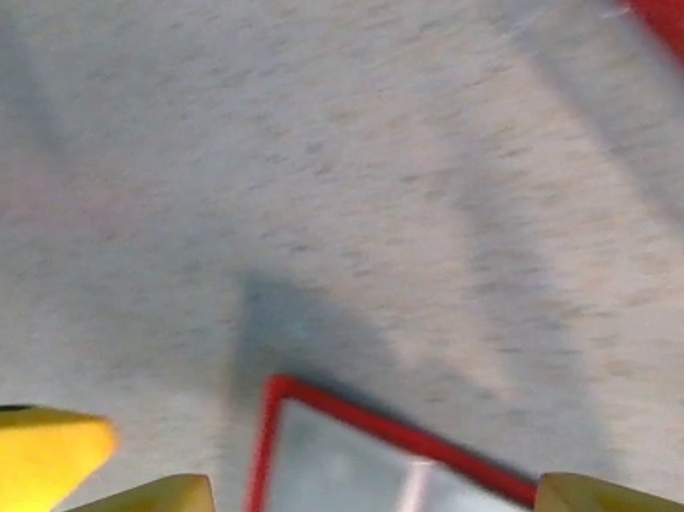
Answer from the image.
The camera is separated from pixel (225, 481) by 30.5 cm.
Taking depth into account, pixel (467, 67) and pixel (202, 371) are 17.4 cm apart.
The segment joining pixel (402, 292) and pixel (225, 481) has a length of 12.8 cm.
